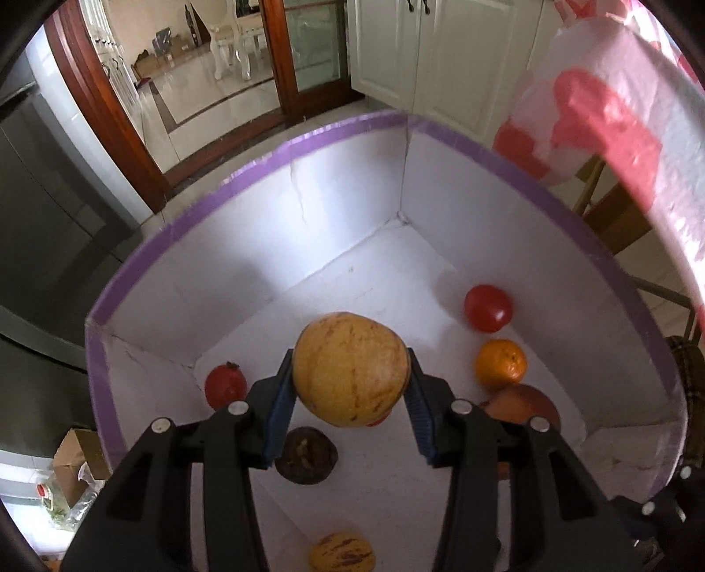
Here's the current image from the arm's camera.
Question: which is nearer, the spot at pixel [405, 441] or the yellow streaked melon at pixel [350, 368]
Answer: yellow streaked melon at pixel [350, 368]

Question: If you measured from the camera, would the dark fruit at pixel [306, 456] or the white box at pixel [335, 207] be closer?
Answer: dark fruit

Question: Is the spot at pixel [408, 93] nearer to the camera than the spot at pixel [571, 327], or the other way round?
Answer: spot at pixel [571, 327]

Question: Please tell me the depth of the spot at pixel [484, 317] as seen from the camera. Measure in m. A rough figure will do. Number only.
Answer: 0.18

